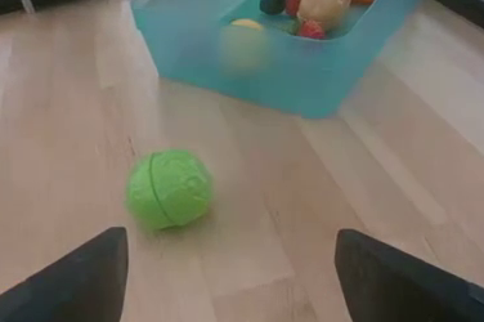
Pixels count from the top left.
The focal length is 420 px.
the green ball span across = 5 cm.
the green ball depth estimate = 24 cm.
